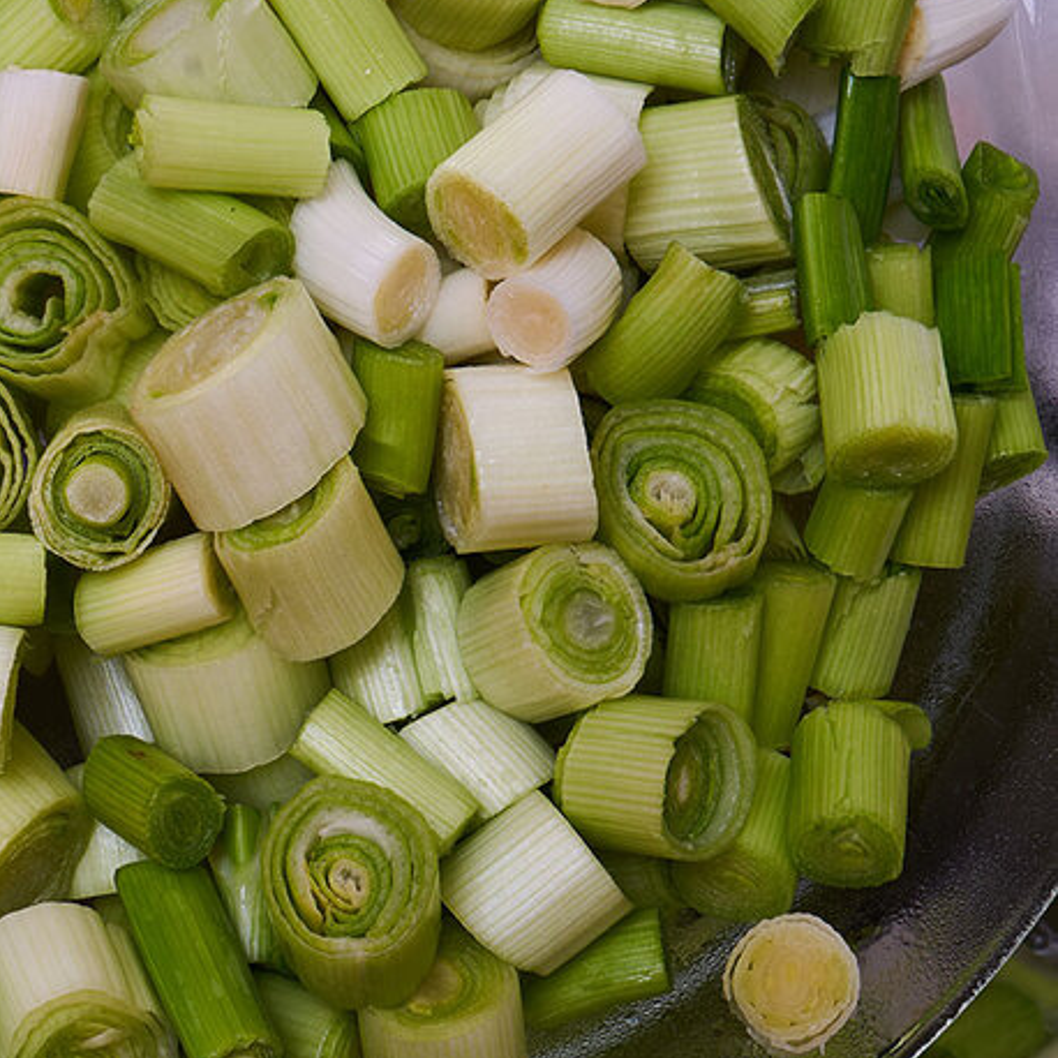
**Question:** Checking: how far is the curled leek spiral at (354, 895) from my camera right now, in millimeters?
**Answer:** roughly 430mm

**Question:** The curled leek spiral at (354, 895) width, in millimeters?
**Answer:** roughly 23mm

